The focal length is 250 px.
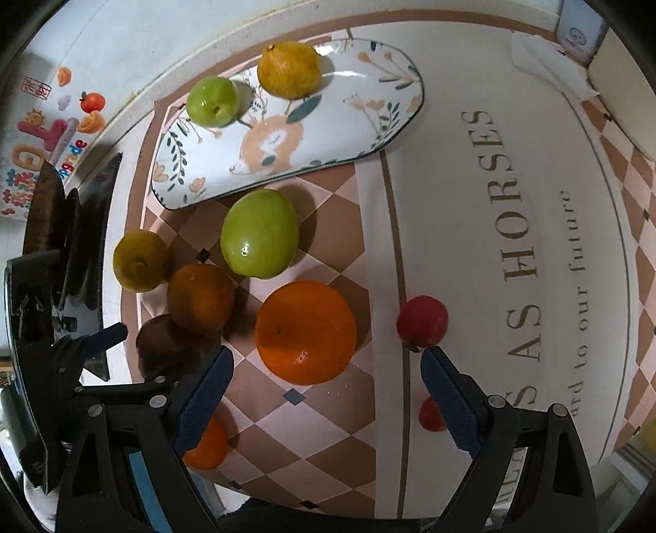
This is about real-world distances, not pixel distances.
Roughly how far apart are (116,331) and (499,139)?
0.378 meters

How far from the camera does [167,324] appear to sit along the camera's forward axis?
0.553ft

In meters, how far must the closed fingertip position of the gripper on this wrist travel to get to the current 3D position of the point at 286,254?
0.062

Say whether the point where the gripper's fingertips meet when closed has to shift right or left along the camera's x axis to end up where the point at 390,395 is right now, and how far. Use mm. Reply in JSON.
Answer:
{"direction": "right", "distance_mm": 43}

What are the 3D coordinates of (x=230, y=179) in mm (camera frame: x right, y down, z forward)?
(-83, -85, 196)

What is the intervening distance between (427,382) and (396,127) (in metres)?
0.153

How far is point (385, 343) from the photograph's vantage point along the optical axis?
0.530 feet

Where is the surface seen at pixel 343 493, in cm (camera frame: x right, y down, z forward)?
(1.5, 18.3, 15.8)

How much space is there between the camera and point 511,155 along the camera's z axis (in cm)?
14.0

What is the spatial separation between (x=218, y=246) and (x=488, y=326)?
0.222 metres

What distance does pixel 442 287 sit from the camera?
15.3 centimetres

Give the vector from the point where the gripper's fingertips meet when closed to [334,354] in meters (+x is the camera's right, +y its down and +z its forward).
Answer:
(0.004, 0.004, 0.002)

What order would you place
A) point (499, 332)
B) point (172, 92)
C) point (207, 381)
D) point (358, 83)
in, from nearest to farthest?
point (207, 381) → point (499, 332) → point (358, 83) → point (172, 92)

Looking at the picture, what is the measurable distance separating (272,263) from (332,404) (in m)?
0.109

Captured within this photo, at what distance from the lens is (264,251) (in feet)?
0.478

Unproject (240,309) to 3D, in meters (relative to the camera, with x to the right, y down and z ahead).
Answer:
(-0.069, 0.025, 0.196)

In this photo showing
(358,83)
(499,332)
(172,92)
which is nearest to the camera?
(499,332)

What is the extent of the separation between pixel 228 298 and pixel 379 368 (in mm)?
116

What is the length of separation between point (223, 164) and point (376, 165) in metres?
0.139

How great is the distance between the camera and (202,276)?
0.528 feet

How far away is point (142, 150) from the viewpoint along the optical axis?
278 millimetres

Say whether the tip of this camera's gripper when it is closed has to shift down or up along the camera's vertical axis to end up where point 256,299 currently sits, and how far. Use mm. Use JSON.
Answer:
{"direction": "up", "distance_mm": 20}

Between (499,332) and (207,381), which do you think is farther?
(499,332)

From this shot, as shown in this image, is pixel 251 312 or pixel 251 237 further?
pixel 251 312

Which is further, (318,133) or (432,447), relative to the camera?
(318,133)

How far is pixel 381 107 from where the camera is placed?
0.535ft

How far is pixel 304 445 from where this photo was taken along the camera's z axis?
17.2cm
